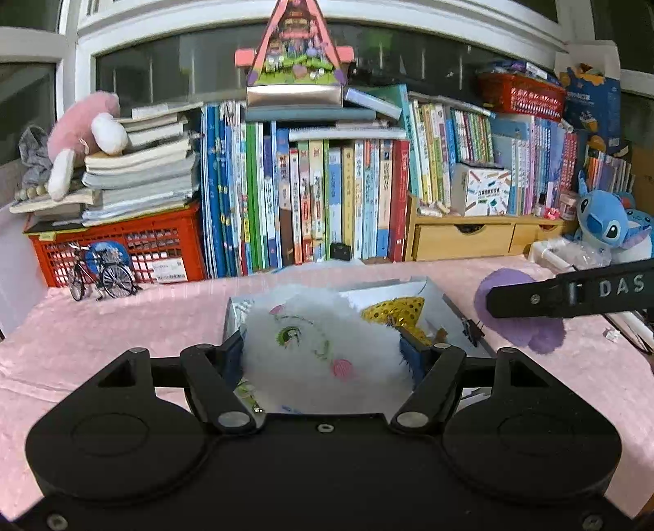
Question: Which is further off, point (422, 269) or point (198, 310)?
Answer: I think point (422, 269).

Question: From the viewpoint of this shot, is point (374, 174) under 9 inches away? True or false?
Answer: False

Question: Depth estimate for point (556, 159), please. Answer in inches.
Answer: Roughly 22 inches from the viewpoint.

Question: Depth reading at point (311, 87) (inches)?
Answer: About 18 inches from the camera.

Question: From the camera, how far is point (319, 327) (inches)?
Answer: It's roughly 5 inches from the lens.

